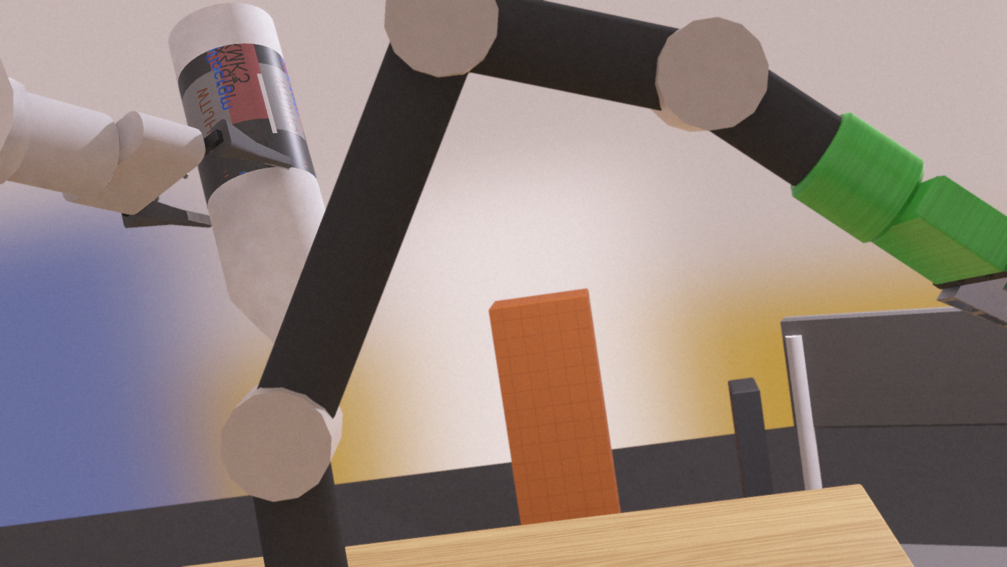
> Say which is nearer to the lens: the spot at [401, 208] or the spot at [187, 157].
Pretty sure it's the spot at [401, 208].
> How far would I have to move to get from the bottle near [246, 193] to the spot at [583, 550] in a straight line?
The distance is about 364 mm.
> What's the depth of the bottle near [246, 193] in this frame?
The camera is 1048 mm from the bottle near [246, 193].
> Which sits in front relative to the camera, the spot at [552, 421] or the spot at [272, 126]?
The spot at [272, 126] is in front.
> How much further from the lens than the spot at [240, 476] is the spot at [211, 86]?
Approximately 401 mm.
